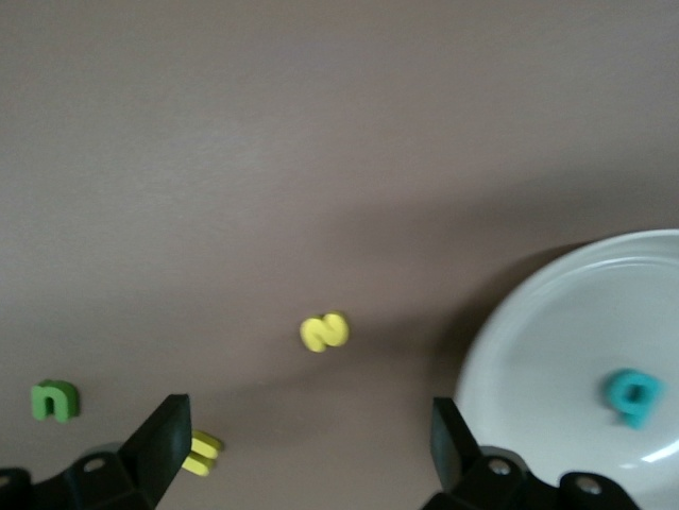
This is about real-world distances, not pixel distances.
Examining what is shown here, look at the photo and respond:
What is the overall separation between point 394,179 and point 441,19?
0.276 ft

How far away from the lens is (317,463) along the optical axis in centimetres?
25.9

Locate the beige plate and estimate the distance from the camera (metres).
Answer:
(550, 318), 0.225 metres

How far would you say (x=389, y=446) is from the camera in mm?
253

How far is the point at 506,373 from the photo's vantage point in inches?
9.11

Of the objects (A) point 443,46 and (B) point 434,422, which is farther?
(A) point 443,46

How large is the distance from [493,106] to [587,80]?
1.92 inches

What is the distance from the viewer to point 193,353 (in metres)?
0.251

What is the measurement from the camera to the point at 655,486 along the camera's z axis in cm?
24.0

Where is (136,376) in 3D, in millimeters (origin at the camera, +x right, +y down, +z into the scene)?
(-127, 76, 257)

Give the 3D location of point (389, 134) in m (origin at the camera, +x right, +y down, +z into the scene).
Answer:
(0.027, -0.065, 0.222)

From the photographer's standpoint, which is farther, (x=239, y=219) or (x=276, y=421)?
(x=276, y=421)

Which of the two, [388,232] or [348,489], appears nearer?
[388,232]

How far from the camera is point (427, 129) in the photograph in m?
0.220

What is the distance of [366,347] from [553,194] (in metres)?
0.135

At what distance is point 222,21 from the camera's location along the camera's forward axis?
0.218 metres

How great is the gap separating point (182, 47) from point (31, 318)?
0.189 m

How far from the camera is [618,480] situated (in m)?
0.241
